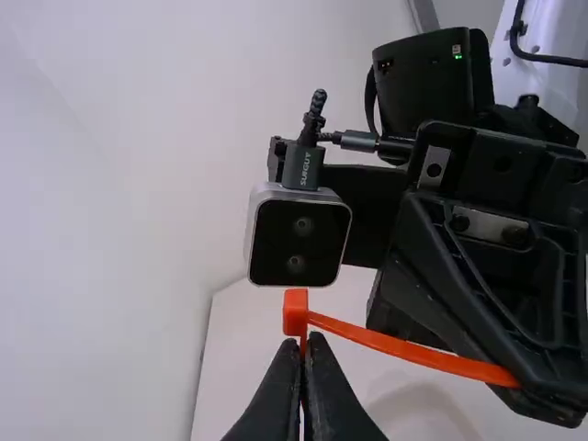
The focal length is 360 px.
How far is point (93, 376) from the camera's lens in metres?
0.502

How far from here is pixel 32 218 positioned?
0.542m

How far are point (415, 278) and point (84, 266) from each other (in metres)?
0.620

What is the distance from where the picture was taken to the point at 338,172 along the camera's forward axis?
16.3 cm

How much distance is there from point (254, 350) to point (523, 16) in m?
0.671

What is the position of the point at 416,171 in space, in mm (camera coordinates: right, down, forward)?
(50, -23, 156)

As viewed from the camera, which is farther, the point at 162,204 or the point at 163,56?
the point at 162,204

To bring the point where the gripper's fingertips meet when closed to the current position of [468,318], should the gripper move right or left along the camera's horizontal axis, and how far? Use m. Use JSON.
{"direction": "right", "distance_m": 0.046}

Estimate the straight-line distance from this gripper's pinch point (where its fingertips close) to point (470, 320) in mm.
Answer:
47

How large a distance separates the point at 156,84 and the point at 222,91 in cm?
14.5

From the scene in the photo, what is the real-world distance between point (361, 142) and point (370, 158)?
30.52 inches

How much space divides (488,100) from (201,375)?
0.723m

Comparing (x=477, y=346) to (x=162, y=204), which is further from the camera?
(x=162, y=204)

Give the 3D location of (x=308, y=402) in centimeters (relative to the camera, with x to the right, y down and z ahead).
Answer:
(0.1, 3.4, 6.8)

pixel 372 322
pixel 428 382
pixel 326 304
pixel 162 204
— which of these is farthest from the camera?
pixel 162 204

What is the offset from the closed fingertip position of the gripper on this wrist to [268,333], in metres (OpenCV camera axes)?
(-0.070, 0.194, 0.652)

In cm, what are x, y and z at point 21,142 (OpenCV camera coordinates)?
(-47.7, -13.8, 60.4)

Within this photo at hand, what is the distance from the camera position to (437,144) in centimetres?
14.8

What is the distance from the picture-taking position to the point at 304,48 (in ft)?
2.704

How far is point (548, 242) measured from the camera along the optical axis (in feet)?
0.408

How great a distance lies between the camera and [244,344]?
29.67 inches

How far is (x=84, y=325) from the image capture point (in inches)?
20.91

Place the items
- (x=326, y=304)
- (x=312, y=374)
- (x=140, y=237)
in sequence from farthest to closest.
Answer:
(x=140, y=237) → (x=326, y=304) → (x=312, y=374)

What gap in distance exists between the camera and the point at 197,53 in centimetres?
78.8

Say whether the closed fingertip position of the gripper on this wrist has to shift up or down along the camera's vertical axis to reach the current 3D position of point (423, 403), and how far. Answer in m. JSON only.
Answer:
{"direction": "down", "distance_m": 0.191}

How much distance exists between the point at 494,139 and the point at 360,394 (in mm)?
472
